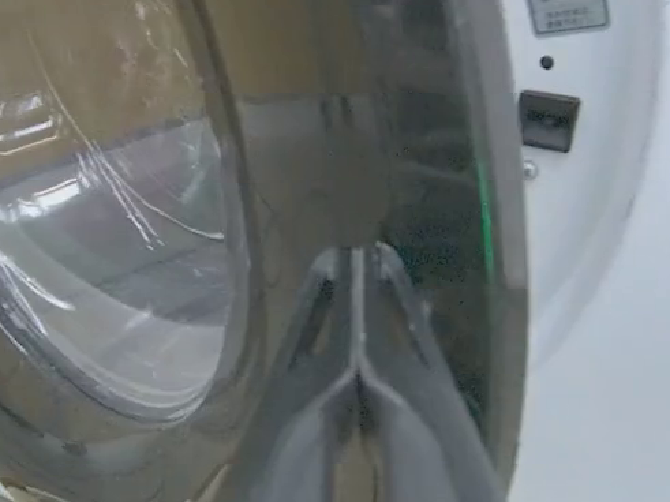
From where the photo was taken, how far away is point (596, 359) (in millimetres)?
281

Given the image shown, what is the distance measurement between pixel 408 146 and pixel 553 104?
0.173 meters

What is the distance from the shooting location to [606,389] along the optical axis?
286 mm

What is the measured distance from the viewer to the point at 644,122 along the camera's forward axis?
8.94 inches

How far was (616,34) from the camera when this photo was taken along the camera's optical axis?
0.228 meters

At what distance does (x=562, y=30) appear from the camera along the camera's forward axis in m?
0.237

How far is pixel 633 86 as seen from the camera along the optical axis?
22.9cm

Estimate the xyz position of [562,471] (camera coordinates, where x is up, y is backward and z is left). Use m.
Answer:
(-0.105, -0.320, -0.109)

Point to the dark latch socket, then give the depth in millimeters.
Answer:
(550, 122), 254 millimeters

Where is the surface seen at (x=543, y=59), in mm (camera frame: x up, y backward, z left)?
(72, -247, -78)

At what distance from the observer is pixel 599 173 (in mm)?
252

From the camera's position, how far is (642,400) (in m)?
0.281
